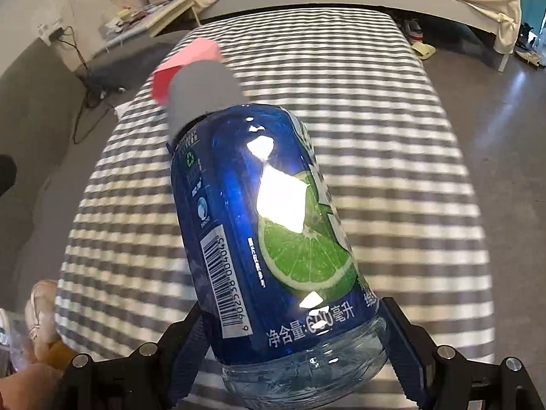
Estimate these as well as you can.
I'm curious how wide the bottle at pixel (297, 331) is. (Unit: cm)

6.3

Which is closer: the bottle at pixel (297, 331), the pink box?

bottle

